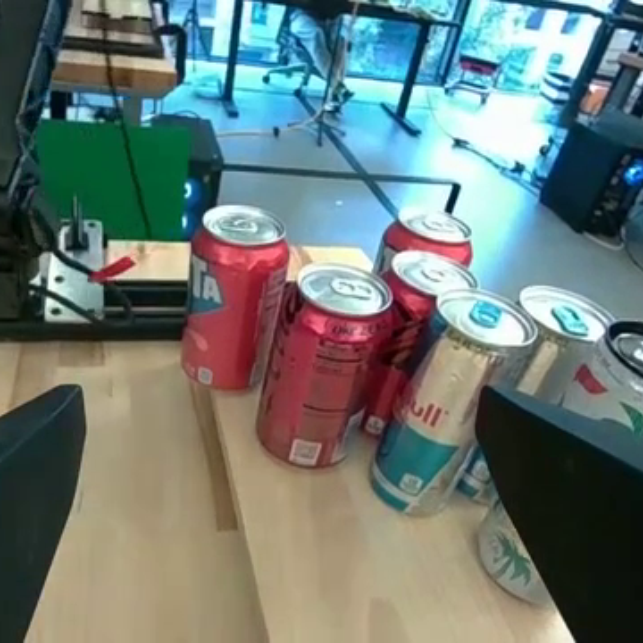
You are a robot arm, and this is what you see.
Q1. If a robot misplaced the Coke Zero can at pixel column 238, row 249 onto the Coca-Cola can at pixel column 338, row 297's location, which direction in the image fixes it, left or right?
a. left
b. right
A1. a

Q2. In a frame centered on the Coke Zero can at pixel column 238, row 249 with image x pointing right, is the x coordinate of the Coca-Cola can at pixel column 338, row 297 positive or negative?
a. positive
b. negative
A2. a

